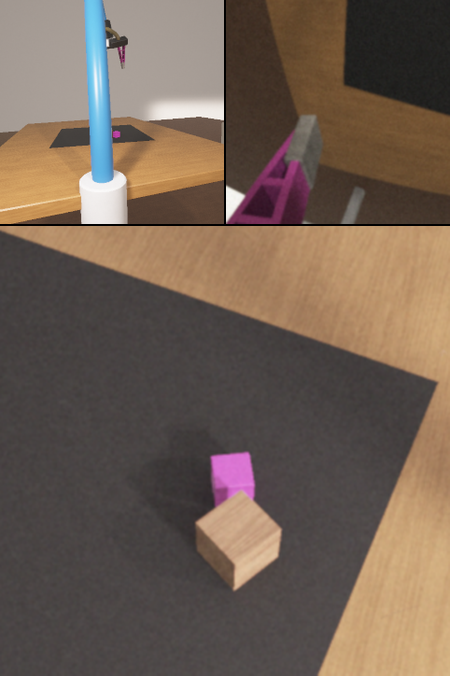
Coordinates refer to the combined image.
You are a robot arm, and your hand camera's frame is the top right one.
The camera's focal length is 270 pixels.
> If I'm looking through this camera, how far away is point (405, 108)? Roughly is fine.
504 millimetres
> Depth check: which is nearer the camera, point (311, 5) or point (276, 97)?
Point (311, 5)
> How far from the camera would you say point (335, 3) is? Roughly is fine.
396 millimetres
